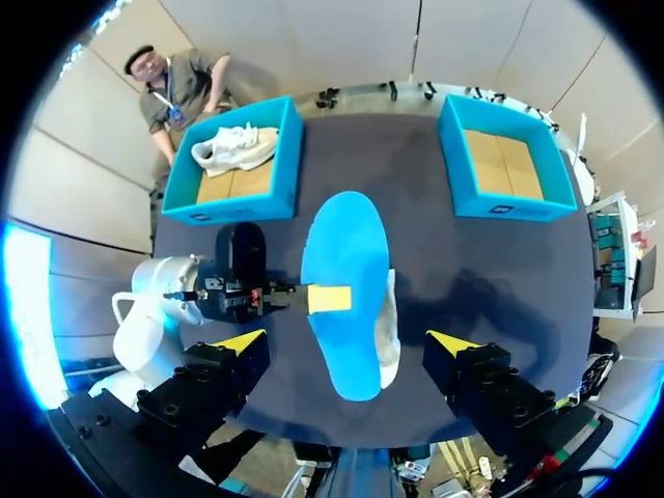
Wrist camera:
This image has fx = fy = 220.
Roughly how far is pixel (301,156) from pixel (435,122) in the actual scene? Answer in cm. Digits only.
41.8
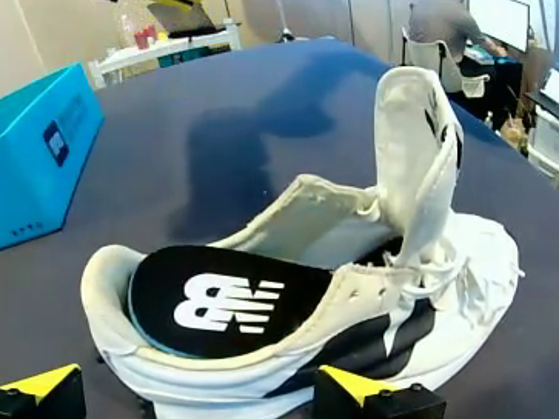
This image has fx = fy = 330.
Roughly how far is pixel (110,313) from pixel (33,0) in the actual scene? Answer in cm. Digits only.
278.5
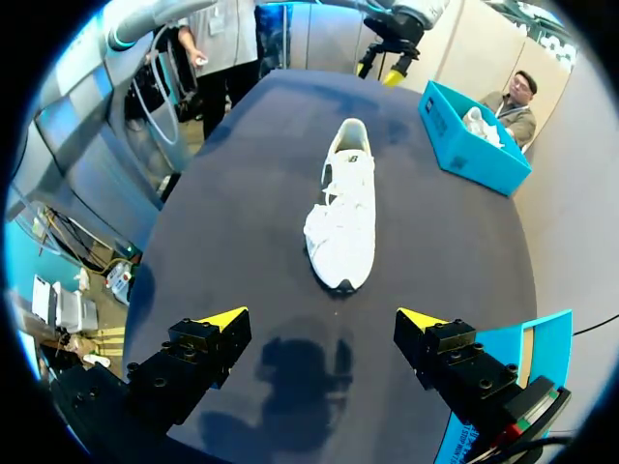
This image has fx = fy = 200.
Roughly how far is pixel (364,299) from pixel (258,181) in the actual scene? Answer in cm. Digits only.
30.1
